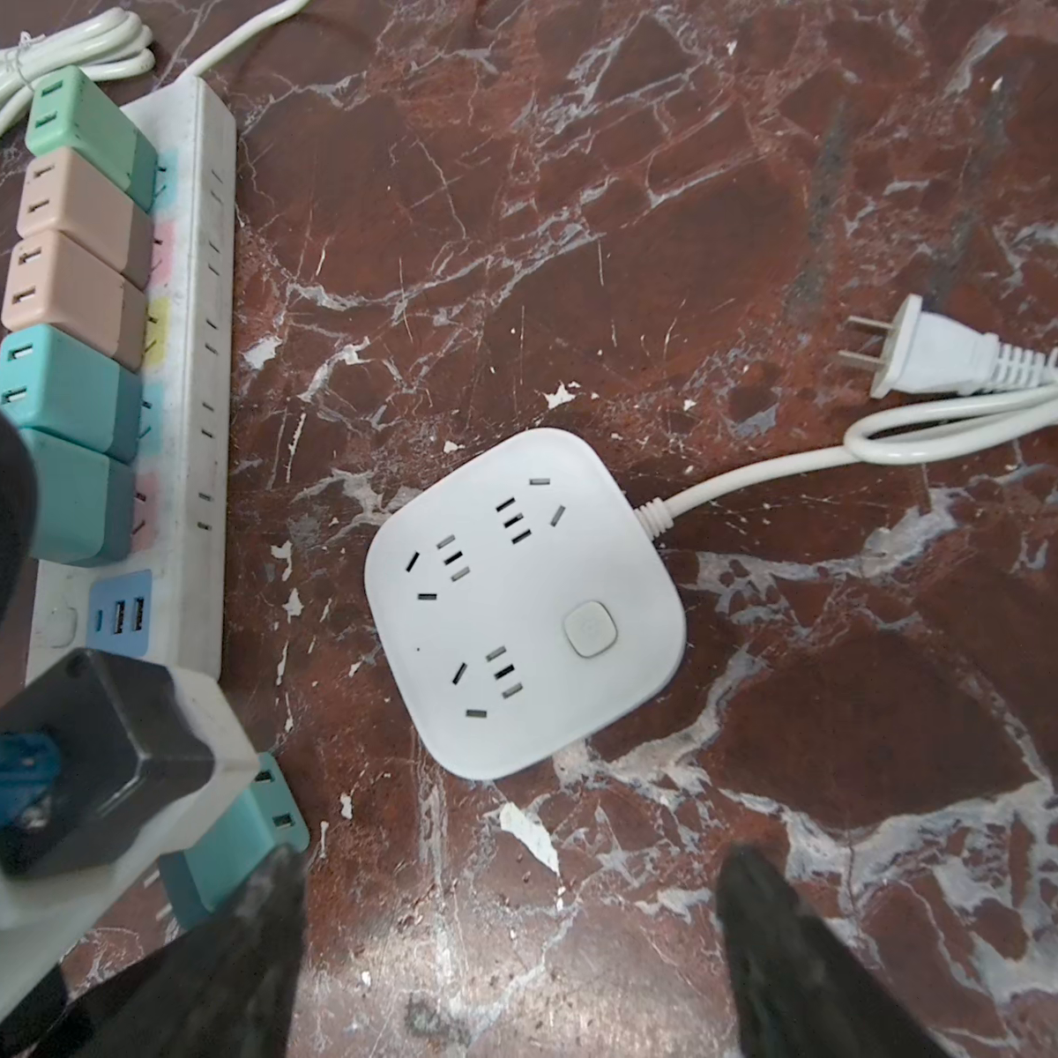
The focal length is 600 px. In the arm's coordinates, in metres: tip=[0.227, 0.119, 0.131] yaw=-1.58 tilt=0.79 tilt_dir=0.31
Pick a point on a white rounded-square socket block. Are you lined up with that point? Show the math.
White rounded-square socket block: at (523, 541)
Spot straight below the gripper: (606, 784)
Error right in the image: about -0.021 m
Error up in the image: about 0.077 m
Image right, in the arm's axes = (cos(yaw), sin(yaw)) = (cos(-1.58), sin(-1.58)) = (-0.009, -1.000)
Image up, in the arm's axes = (-sin(yaw), cos(yaw)) = (1.000, -0.009)
Move = error right * image right + error up * image up = -0.021 * (-0.009, -1.000) + 0.077 * (1.000, -0.009) = (0.077, 0.020) m
Goal = tip + move = (0.227, 0.119) + (0.077, 0.020) = (0.304, 0.139) m
Distance to move = sqrt(0.077^2 + 0.020^2) = 0.080 m
Lined up (within 0.02 m)? 0.080 >= 0.02, so no
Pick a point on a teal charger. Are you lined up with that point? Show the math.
Teal charger: at (64, 391)
Spot straight below the gripper: (606, 784)
Error right in the image: about -0.196 m
Error up in the image: about 0.139 m
Image right, in the arm's axes = (cos(yaw), sin(yaw)) = (cos(-1.58), sin(-1.58)) = (-0.009, -1.000)
Image up, in the arm's axes = (-sin(yaw), cos(yaw)) = (1.000, -0.009)
Move = error right * image right + error up * image up = -0.196 * (-0.009, -1.000) + 0.139 * (1.000, -0.009) = (0.141, 0.195) m
Goal = tip + move = (0.227, 0.119) + (0.141, 0.195) = (0.368, 0.314) m
Distance to move = sqrt(0.141^2 + 0.195^2) = 0.241 m
Lined up (within 0.02 m)? 0.241 >= 0.02, so no
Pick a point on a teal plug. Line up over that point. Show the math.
Teal plug: at (77, 119)
Spot straight below the gripper: (606, 784)
Error right in the image: about -0.207 m
Error up in the image: about 0.261 m
Image right, in the arm's axes = (cos(yaw), sin(yaw)) = (cos(-1.58), sin(-1.58)) = (-0.009, -1.000)
Image up, in the arm's axes = (-sin(yaw), cos(yaw)) = (1.000, -0.009)
Move = error right * image right + error up * image up = -0.207 * (-0.009, -1.000) + 0.261 * (1.000, -0.009) = (0.263, 0.205) m
Goal = tip + move = (0.227, 0.119) + (0.263, 0.205) = (0.490, 0.324) m
Distance to move = sqrt(0.263^2 + 0.205^2) = 0.333 m
Lined up already (within 0.02 m)? 0.333 >= 0.02, so no
